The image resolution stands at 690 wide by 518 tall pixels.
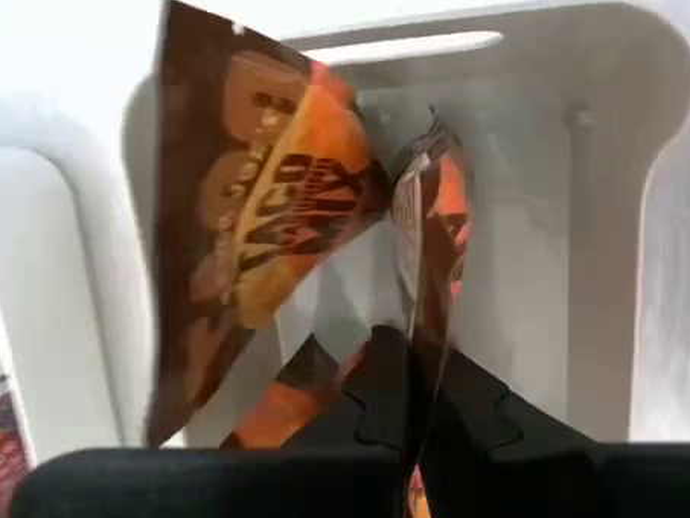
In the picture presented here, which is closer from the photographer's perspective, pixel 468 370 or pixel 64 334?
pixel 468 370

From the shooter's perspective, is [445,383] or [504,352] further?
[504,352]

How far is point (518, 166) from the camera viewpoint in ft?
0.622

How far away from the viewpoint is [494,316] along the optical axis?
0.207 metres

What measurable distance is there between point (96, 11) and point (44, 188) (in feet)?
0.245

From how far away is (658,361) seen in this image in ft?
0.668

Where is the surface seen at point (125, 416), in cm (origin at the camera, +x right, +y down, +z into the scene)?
(-11.1, 8.0, 25.0)

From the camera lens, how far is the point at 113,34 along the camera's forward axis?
0.663ft

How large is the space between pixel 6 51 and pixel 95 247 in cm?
8.8

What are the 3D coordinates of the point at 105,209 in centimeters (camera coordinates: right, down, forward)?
(-10.7, -2.2, 22.2)

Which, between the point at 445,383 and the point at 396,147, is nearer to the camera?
the point at 445,383

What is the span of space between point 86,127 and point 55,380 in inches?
4.23

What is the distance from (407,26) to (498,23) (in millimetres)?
21

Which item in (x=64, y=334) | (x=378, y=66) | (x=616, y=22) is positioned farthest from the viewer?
(x=64, y=334)

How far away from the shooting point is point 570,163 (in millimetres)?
185

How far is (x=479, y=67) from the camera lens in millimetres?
173

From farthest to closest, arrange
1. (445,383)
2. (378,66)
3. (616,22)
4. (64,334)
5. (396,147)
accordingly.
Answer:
(64,334) → (396,147) → (378,66) → (616,22) → (445,383)

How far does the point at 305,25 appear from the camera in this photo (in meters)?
0.190

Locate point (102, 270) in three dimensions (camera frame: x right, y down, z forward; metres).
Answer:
(-0.112, 0.005, 0.230)

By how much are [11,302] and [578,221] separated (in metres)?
0.213

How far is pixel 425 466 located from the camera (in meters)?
0.085

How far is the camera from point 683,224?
18.8 centimetres

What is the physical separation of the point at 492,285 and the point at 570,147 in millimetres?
62
